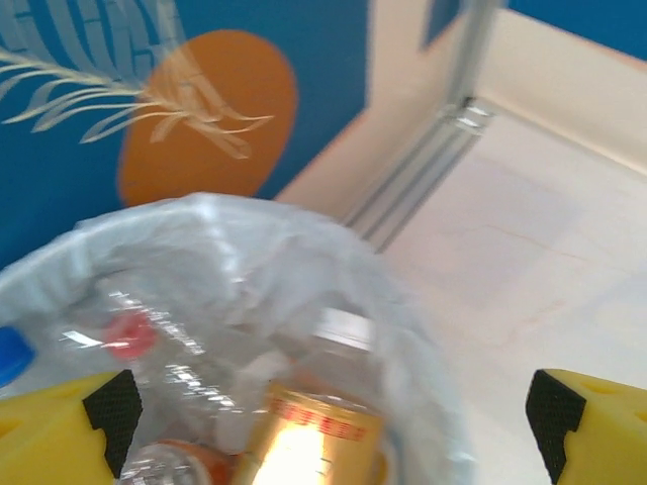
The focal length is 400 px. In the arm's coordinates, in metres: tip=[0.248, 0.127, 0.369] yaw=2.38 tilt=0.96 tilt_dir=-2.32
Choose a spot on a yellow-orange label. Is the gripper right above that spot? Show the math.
Yellow-orange label: at (315, 429)
Where the gripper would land: (337, 425)
Gap right in the picture ~ -0.011 m
Gap up in the picture ~ -0.002 m
Picture right, in the arm's axes = (cos(yaw), sin(yaw)) = (cos(2.38), sin(2.38)) = (-0.724, 0.690)
Picture up, in the arm's axes = (-sin(yaw), cos(yaw)) = (-0.690, -0.724)
Move = gap right * picture right + gap up * picture up = -0.011 * (-0.724, 0.690) + (-0.002) * (-0.690, -0.724) = (0.009, -0.006) m
Goal = tip + move = (0.248, 0.127) + (0.009, -0.006) = (0.257, 0.121) m
Length of the move = sqrt(0.009**2 + (-0.006)**2) = 0.011 m
Lined up (within 0.02 m)? 0.011 < 0.02, so yes
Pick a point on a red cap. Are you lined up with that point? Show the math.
Red cap: at (129, 334)
Where the gripper would land: (337, 425)
Gap right in the picture ~ -0.134 m
Gap up in the picture ~ 0.058 m
Picture right, in the arm's axes = (cos(yaw), sin(yaw)) = (cos(2.38), sin(2.38)) = (-0.724, 0.690)
Picture up, in the arm's axes = (-sin(yaw), cos(yaw)) = (-0.690, -0.724)
Move = gap right * picture right + gap up * picture up = -0.134 * (-0.724, 0.690) + 0.058 * (-0.690, -0.724) = (0.057, -0.134) m
Goal = tip + move = (0.248, 0.127) + (0.057, -0.134) = (0.305, -0.007) m
Length of the move = sqrt(0.057**2 + (-0.134)**2) = 0.146 m
Lined up (within 0.02 m)? 0.146 >= 0.02, so no
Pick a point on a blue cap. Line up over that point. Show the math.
Blue cap: at (8, 356)
Where the gripper would land: (337, 425)
Gap right in the picture ~ -0.160 m
Gap up in the picture ~ 0.031 m
Picture right, in the arm's axes = (cos(yaw), sin(yaw)) = (cos(2.38), sin(2.38)) = (-0.724, 0.690)
Picture up, in the arm's axes = (-sin(yaw), cos(yaw)) = (-0.690, -0.724)
Move = gap right * picture right + gap up * picture up = -0.160 * (-0.724, 0.690) + 0.031 * (-0.690, -0.724) = (0.094, -0.133) m
Goal = tip + move = (0.248, 0.127) + (0.094, -0.133) = (0.342, -0.006) m
Length of the move = sqrt(0.094**2 + (-0.133)**2) = 0.163 m
Already lined up (within 0.02 m)? 0.163 >= 0.02, so no
